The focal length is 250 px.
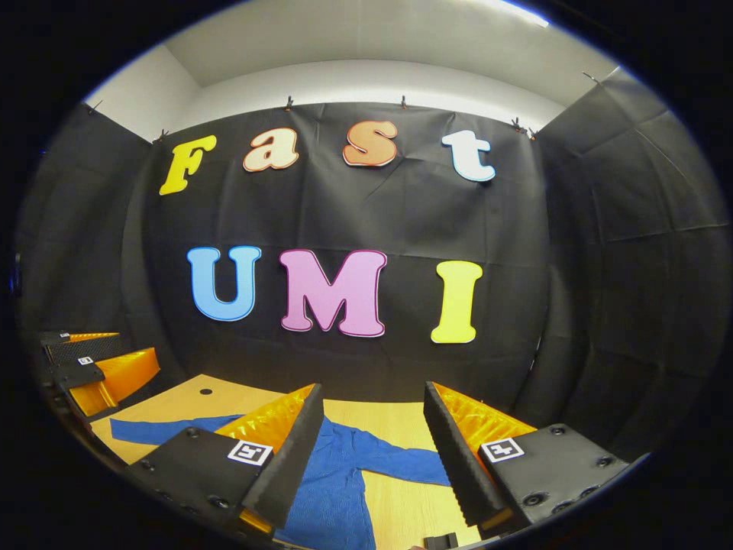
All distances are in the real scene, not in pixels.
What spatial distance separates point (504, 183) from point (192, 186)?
1321mm

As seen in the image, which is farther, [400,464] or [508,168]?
[508,168]

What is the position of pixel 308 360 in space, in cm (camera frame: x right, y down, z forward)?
(-21.3, 35.2, 82.1)

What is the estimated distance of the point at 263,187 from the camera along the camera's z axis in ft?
2.756

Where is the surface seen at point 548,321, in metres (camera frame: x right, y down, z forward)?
(0.691, 0.198, 0.727)

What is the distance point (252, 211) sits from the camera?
841mm

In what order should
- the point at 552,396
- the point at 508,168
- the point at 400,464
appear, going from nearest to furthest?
1. the point at 400,464
2. the point at 552,396
3. the point at 508,168

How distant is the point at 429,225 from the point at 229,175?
32.41 inches

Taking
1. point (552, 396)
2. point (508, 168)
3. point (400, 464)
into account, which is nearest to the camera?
point (400, 464)

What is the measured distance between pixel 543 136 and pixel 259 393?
1821 mm

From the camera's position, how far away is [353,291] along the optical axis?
31.73 inches

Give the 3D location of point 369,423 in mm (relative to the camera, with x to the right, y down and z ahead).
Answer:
(7, 543, 657)

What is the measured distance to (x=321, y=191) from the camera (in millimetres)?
820

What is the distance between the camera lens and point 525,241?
30.84 inches

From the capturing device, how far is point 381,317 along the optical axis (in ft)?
2.631

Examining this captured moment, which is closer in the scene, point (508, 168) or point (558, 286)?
point (558, 286)

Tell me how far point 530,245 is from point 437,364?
0.617 meters

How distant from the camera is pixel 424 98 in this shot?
86.6cm

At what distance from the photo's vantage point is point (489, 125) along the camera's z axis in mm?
823

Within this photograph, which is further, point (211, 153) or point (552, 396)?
point (211, 153)

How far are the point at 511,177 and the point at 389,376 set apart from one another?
1006 millimetres

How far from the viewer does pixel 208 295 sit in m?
0.821

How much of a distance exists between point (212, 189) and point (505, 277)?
1.223 meters
